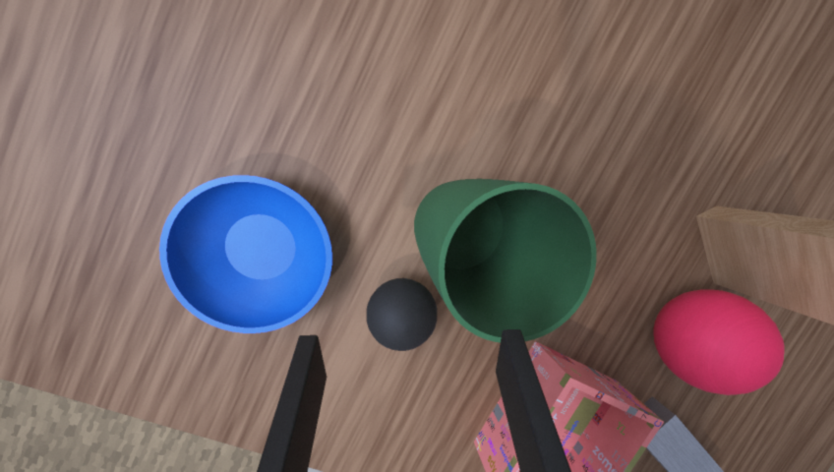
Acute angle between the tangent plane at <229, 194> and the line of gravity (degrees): 41
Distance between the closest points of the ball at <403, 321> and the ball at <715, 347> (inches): 6.0
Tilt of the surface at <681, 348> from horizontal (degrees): 77
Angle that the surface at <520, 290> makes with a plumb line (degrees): 1
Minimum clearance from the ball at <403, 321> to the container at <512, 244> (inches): 0.4
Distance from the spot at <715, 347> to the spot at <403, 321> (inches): 7.3
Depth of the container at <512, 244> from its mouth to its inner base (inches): 3.5
